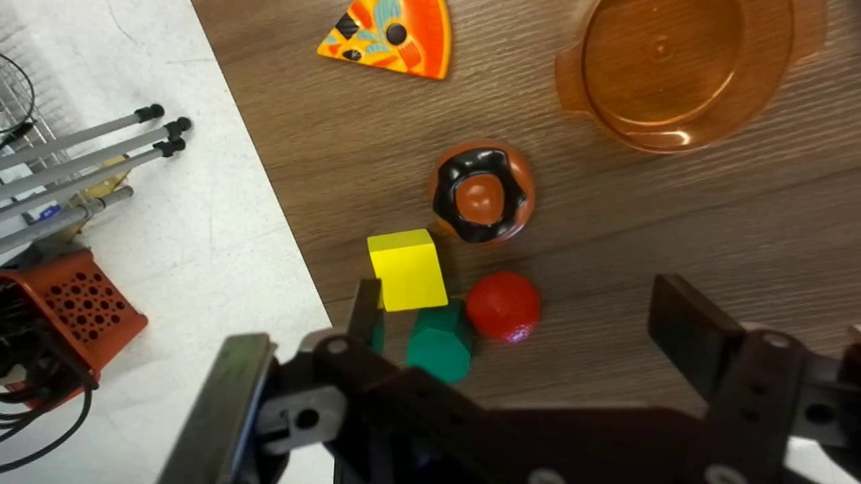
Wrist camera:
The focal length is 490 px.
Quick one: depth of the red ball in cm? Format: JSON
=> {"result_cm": 27.4}
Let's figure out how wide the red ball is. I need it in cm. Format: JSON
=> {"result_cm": 4.3}
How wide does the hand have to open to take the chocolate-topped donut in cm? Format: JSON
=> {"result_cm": 5.4}
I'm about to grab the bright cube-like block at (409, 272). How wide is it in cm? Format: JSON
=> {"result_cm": 3.8}
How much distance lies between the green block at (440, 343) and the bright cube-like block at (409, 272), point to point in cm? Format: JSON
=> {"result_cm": 4.5}
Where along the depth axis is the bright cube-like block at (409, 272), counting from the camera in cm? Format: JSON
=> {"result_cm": 28.5}
